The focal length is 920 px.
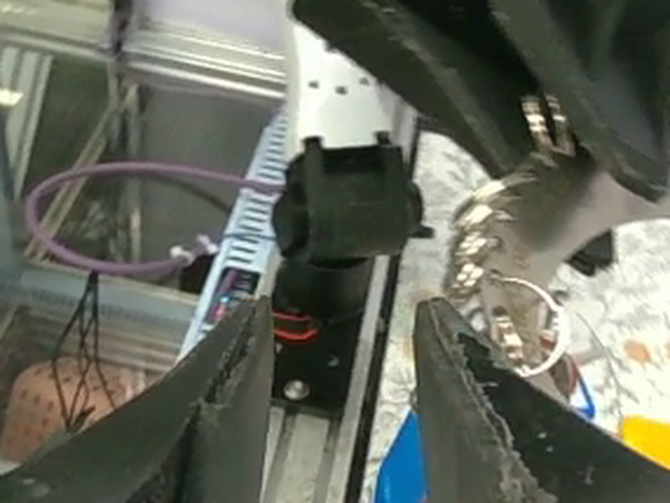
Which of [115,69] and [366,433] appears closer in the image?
[366,433]

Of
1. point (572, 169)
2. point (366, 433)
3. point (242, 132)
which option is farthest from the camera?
point (242, 132)

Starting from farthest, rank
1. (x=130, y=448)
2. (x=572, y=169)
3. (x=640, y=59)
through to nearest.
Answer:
(x=640, y=59) > (x=572, y=169) > (x=130, y=448)

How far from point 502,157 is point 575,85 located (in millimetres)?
27

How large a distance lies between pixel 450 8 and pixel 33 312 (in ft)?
1.532

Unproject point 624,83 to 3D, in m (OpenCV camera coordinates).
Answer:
(0.073, -0.043, 0.229)

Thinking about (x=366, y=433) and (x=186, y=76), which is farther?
(x=186, y=76)

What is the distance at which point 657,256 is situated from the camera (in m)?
0.777

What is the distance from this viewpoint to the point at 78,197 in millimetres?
735

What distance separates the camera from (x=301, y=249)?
583 mm

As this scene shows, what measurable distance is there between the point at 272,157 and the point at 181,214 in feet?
0.317

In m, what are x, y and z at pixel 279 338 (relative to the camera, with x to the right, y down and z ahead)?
(-0.038, 0.059, 0.641)

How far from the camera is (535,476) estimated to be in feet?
0.254

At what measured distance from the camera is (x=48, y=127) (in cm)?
79.0

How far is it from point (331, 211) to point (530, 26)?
34.4cm

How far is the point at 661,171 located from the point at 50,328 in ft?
1.687

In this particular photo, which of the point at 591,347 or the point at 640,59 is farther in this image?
the point at 591,347

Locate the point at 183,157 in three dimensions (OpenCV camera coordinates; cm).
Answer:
(-13.2, -8.3, 80.4)

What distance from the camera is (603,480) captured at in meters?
0.076

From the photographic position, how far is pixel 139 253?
2.387ft

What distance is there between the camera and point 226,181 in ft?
2.513

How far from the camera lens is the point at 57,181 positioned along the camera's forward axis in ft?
2.439
